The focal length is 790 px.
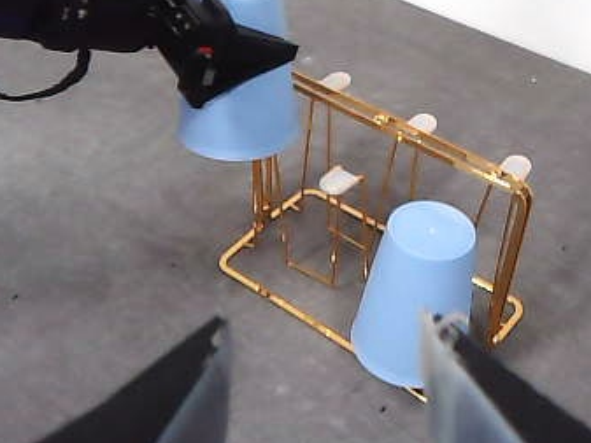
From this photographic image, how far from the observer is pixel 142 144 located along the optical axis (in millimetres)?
769

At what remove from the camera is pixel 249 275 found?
65.2 cm

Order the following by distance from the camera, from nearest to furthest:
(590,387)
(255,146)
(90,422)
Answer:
1. (90,422)
2. (255,146)
3. (590,387)

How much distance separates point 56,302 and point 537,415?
1.880ft

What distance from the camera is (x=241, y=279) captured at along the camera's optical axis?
25.48 inches

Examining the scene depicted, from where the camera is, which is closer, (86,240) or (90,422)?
(90,422)

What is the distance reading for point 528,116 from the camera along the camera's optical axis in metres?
0.818

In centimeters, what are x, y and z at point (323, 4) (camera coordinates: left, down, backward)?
(-3.5, -27.3, -97.8)

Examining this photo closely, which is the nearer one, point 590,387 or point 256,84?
point 256,84

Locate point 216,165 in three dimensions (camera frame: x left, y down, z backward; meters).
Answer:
(0.075, -0.053, -0.751)

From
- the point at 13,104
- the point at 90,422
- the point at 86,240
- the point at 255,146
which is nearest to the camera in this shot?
the point at 90,422

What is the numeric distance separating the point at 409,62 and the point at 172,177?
1.050 feet

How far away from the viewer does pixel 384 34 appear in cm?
93.3

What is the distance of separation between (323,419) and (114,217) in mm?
264

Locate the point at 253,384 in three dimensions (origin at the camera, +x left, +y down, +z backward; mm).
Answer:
(30, 117, -578)

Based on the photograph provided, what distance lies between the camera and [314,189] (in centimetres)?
72.4

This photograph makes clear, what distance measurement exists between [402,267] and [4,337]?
0.309 m

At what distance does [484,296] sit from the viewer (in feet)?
2.094

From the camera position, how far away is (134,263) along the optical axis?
65.9 cm

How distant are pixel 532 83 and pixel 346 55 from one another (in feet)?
0.693

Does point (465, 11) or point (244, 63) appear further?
point (465, 11)

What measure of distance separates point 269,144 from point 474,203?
25.5 cm

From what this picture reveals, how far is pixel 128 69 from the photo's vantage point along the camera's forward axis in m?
0.860
